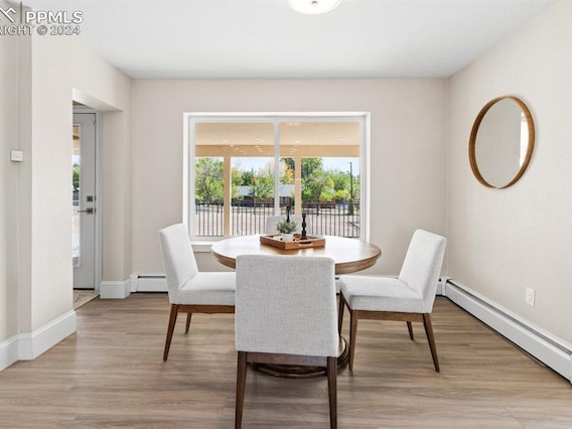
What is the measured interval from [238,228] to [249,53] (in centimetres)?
195

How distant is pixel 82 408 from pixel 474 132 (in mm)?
3621

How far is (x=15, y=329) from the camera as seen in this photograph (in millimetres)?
2535

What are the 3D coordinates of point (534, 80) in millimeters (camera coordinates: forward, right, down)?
(2752, 1745, -946)

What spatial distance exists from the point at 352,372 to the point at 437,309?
171 cm

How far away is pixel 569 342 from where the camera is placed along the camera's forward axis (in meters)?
2.42

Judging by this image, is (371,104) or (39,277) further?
(371,104)

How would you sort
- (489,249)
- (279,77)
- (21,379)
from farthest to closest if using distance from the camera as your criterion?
(279,77)
(489,249)
(21,379)

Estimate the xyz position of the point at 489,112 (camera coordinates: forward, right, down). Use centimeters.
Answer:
(331, 173, -87)

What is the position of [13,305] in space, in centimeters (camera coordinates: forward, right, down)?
(252, -180, 60)

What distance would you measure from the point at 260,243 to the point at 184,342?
94 centimetres

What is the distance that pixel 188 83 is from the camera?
165 inches

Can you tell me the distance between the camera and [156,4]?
254 centimetres

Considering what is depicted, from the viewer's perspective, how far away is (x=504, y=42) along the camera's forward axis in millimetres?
3143

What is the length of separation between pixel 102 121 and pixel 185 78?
3.31ft

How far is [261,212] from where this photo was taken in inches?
178

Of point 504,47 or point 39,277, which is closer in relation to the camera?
point 39,277

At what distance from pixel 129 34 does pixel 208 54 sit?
0.69 meters

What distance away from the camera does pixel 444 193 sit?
14.0ft

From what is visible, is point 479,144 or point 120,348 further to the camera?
point 479,144

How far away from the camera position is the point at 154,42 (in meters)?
3.17

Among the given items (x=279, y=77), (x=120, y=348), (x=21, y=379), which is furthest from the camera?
(x=279, y=77)

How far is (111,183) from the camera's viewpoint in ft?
13.2
